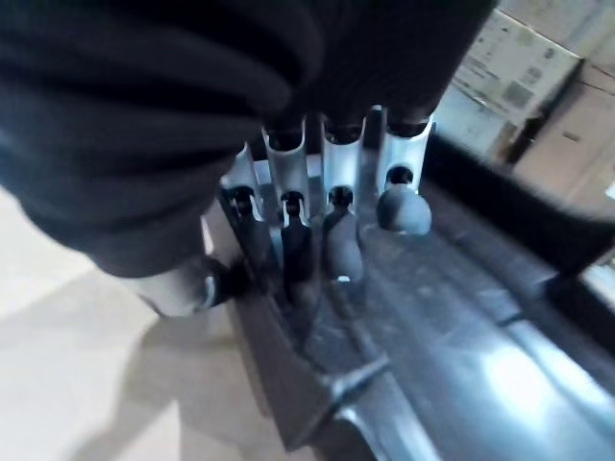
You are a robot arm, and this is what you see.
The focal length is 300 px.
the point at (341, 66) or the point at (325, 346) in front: point at (341, 66)
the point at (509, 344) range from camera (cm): 12.8
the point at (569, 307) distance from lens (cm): 13.2
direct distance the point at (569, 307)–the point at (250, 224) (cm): 14.5
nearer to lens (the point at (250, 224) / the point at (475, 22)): point at (475, 22)
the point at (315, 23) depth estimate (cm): 6.0
